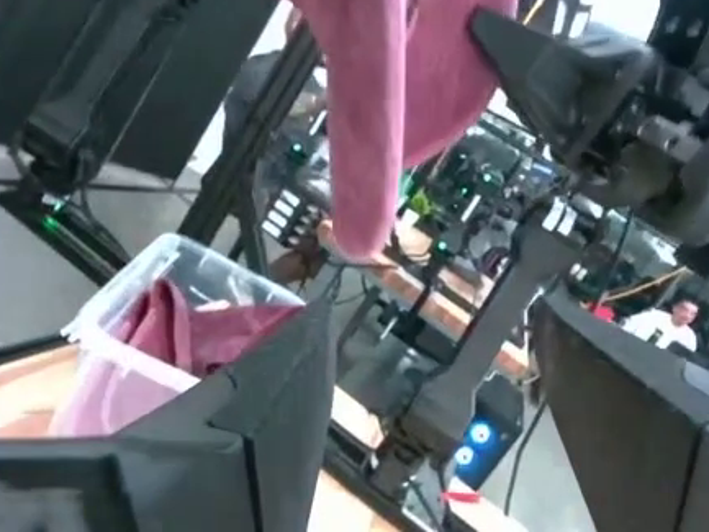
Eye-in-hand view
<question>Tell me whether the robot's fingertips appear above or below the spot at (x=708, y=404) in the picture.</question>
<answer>above</answer>
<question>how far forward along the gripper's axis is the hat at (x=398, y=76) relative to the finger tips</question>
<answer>5.6cm</answer>
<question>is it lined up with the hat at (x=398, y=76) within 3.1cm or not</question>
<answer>no</answer>
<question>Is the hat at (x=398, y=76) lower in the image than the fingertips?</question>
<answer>no</answer>
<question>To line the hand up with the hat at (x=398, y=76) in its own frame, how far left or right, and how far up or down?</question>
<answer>left 1.0cm, up 4.6cm</answer>
